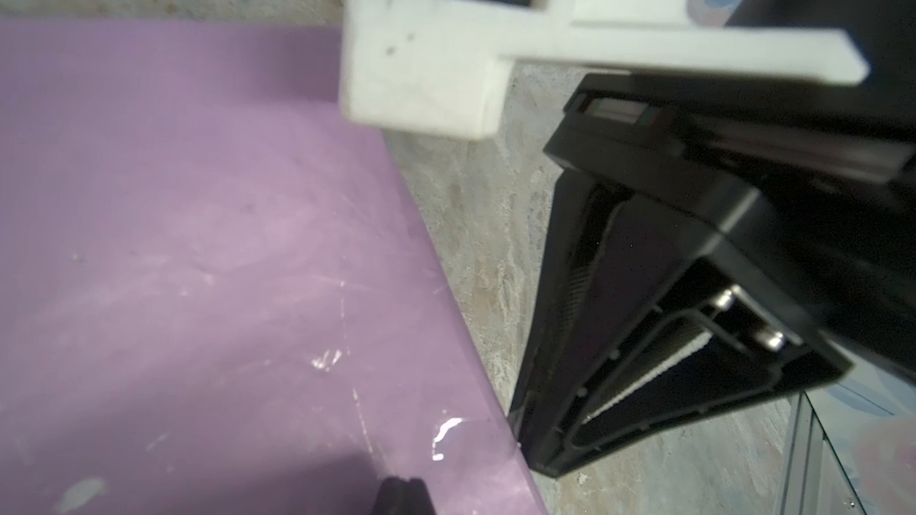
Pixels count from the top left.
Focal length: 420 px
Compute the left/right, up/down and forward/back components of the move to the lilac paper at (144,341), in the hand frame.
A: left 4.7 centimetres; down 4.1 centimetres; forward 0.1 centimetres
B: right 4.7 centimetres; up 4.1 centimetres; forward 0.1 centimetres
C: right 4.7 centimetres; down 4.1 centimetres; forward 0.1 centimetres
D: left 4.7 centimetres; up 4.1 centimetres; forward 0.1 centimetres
D: left 4.7 centimetres; up 4.1 centimetres; forward 0.1 centimetres
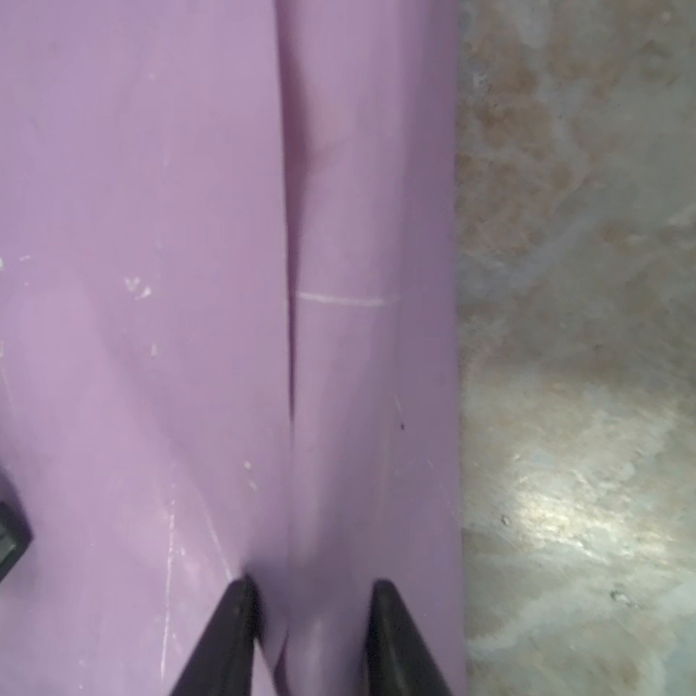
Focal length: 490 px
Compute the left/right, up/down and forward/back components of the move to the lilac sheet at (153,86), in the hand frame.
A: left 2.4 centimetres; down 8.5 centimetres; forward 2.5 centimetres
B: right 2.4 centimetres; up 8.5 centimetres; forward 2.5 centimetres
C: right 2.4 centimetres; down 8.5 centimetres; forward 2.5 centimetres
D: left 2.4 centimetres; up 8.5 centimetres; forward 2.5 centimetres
D: left 2.4 centimetres; up 8.5 centimetres; forward 2.5 centimetres
